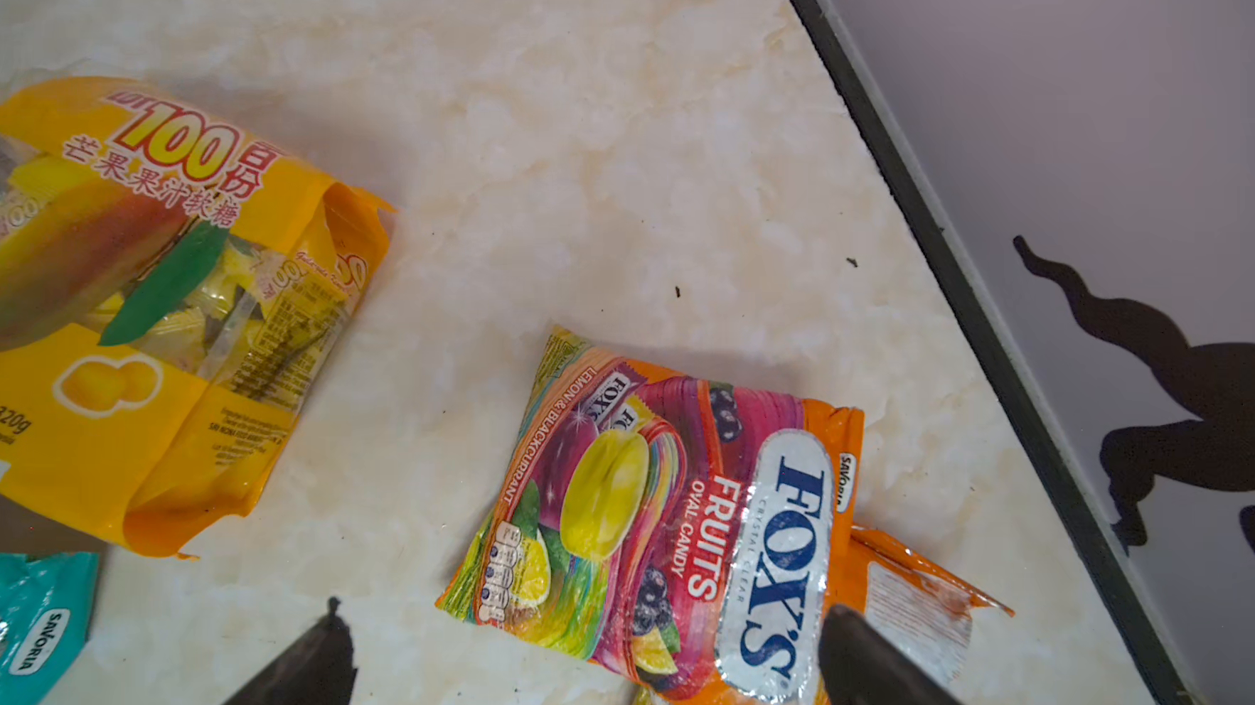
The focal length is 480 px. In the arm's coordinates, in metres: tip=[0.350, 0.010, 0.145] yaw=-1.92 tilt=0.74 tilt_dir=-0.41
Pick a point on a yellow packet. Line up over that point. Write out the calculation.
Yellow packet: pixel (150, 262)
Going straight down, the gripper lands at: (564, 570)
Gap right in the image ≈ -0.158 m
Gap up in the image ≈ 0.107 m
Image right, in the arm's axes = (cos(yaw), sin(yaw)) = (cos(-1.92), sin(-1.92)) = (-0.342, -0.940)
Image up, in the arm's axes = (-sin(yaw), cos(yaw)) = (0.940, -0.342)
Move = gap right × image right + gap up × image up = -0.158 × (-0.342, -0.940) + 0.107 × (0.940, -0.342) = (0.155, 0.112) m
Goal = tip + move = (0.350, 0.010) + (0.155, 0.112) = (0.505, 0.122) m
Length of the move = √(0.155² + 0.112²) = 0.191 m
Lined up before the move (within 0.02 m)? 0.191 ≥ 0.02, so no
